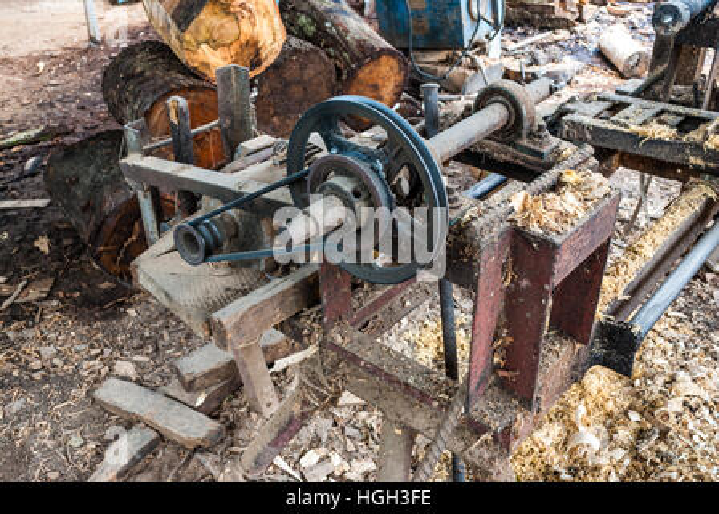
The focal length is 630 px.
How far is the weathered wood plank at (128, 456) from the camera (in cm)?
314.5
